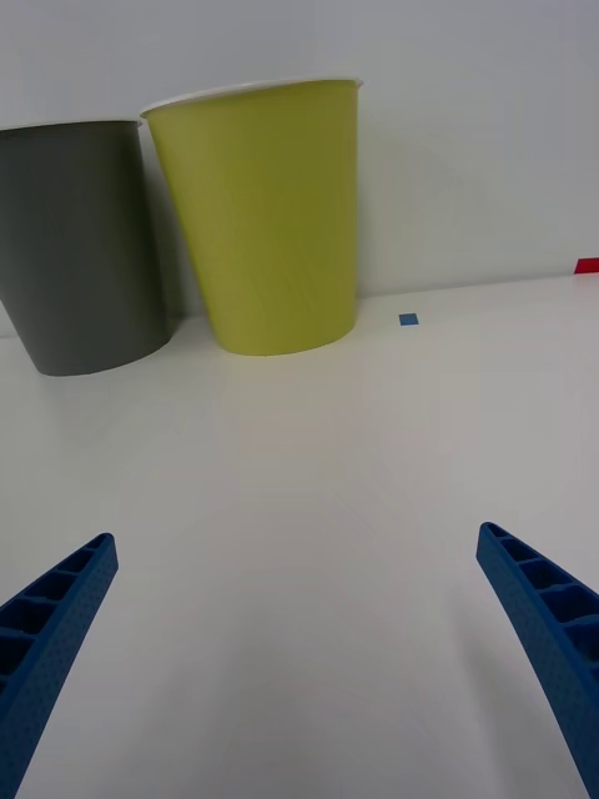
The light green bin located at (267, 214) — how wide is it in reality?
16.9 centimetres
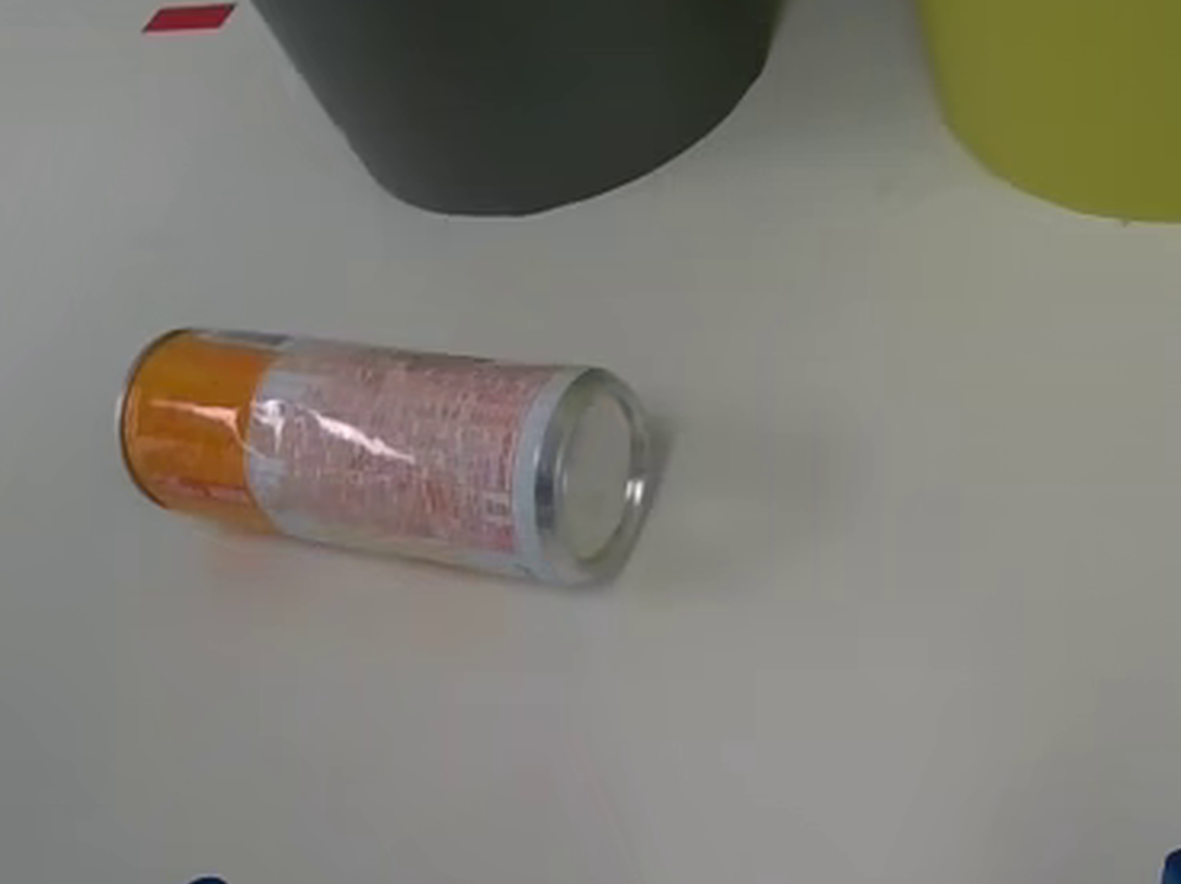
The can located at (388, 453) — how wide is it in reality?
5.2 centimetres
